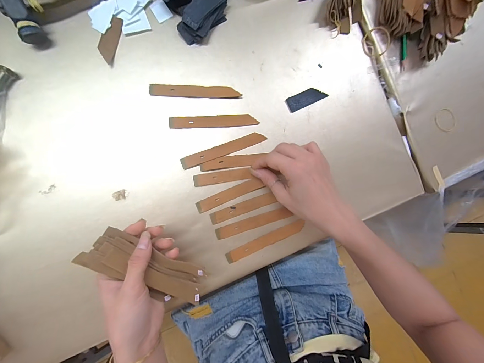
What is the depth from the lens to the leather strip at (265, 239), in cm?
31.4
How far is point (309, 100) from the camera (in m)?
0.329
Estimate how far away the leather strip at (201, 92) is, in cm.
30.7
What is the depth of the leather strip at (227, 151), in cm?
30.9
